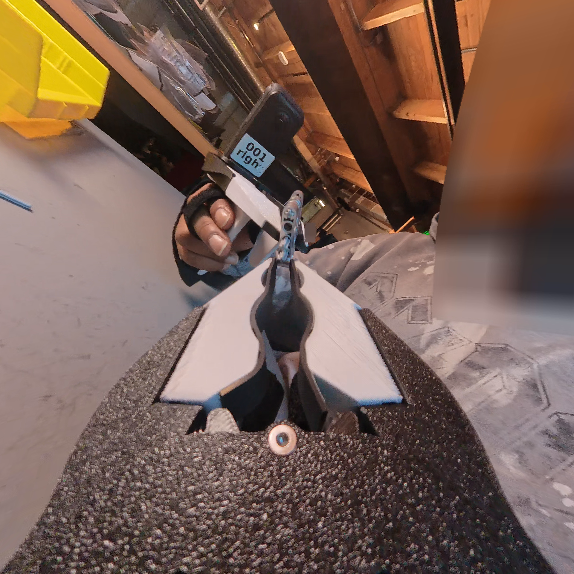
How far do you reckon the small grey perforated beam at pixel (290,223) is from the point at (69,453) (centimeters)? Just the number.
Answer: 16.0
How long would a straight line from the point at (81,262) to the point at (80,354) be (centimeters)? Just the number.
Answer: 9.6
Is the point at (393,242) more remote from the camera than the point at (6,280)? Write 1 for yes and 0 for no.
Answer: 1
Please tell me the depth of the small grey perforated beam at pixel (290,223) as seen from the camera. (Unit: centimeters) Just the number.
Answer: 13.9
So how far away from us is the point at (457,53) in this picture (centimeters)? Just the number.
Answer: 231.9
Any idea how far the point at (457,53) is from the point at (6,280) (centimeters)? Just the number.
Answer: 361.3
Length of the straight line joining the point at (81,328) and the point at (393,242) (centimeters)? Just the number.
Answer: 39.0
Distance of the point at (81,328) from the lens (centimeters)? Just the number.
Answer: 16.5
